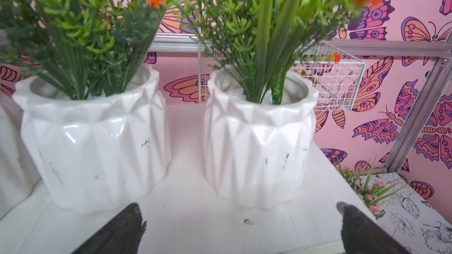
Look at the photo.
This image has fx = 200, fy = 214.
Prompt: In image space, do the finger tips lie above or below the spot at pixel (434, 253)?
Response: Above

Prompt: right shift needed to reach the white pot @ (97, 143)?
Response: No

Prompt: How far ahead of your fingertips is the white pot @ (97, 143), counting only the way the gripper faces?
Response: 3.6 centimetres

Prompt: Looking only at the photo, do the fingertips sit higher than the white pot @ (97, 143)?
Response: No

